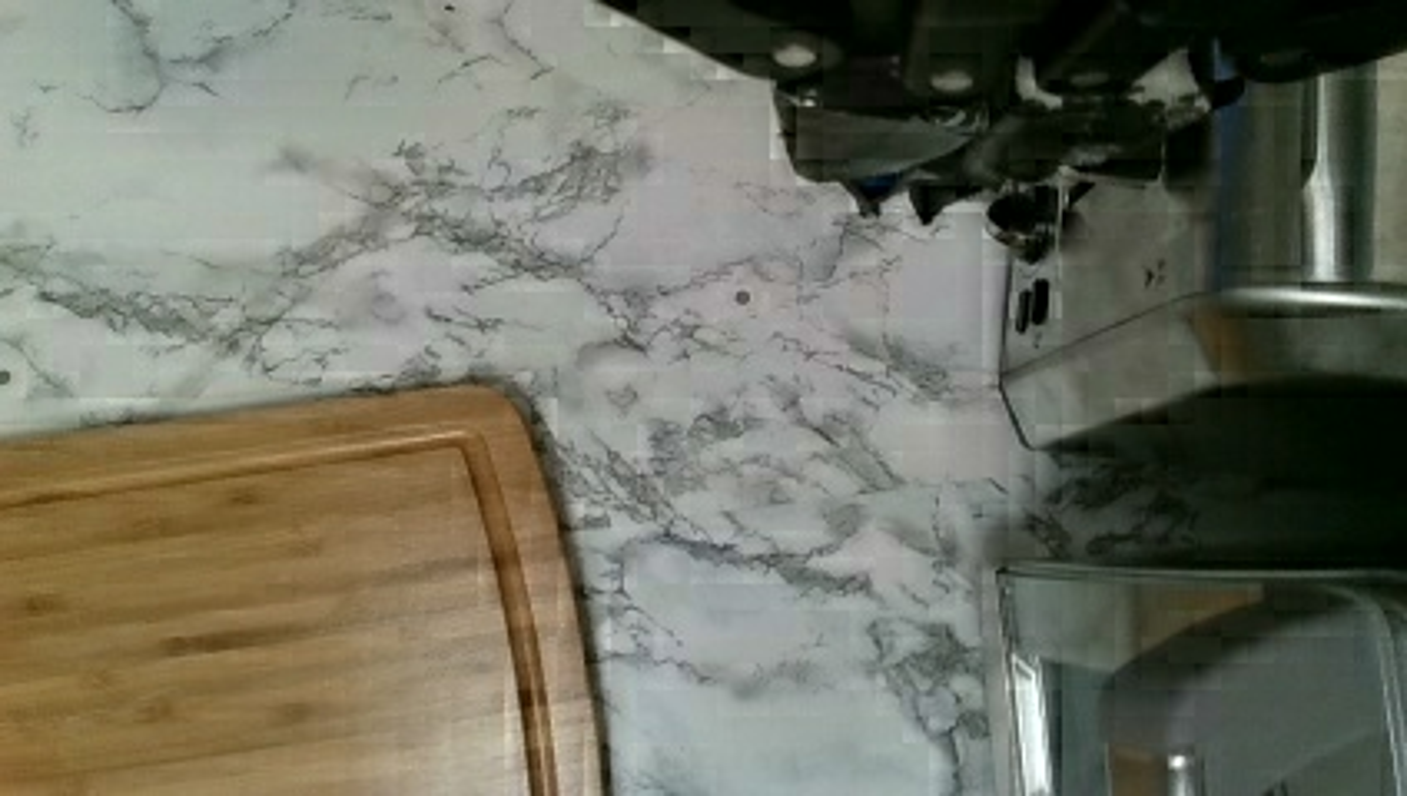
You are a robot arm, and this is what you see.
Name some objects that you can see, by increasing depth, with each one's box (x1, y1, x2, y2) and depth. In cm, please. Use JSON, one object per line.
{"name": "clear glass container", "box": [986, 564, 1407, 796], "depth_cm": 20.3}
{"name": "stainless steel appliance", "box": [1002, 56, 1407, 481], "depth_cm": 25.9}
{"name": "wooden cutting board", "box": [0, 388, 601, 796], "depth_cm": 38.1}

